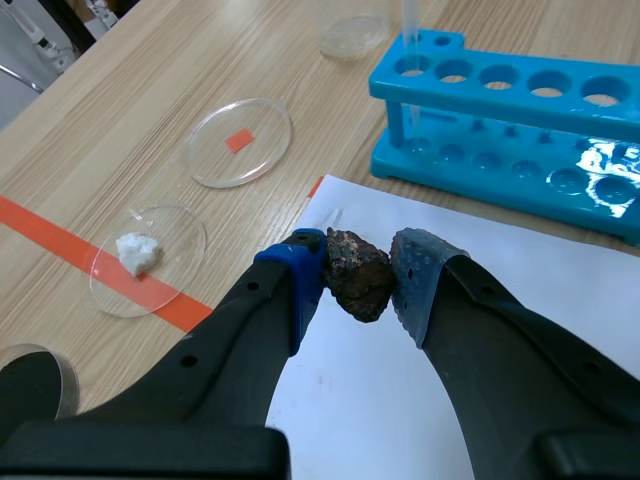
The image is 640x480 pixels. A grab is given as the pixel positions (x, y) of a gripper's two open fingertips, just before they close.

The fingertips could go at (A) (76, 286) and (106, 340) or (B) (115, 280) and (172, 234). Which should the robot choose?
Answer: B

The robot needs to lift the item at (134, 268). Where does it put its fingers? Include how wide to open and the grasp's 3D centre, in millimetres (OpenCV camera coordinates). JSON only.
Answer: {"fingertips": [[114, 282], [164, 228]], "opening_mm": 50, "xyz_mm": [-130, 5, 276]}

